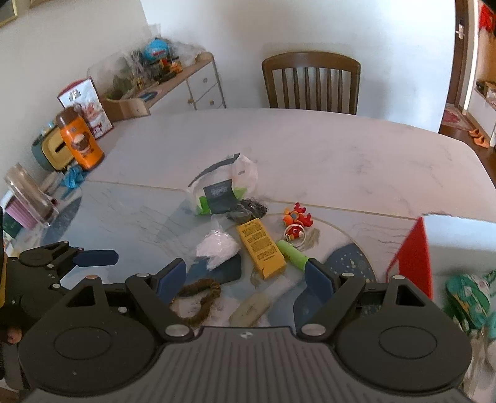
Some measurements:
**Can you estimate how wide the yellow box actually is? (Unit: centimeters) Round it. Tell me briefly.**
It measures about 3 cm.

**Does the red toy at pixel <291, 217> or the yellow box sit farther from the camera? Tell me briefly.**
The red toy sits farther back.

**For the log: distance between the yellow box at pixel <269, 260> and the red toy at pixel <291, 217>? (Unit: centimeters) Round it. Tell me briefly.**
Looks like 8 cm.

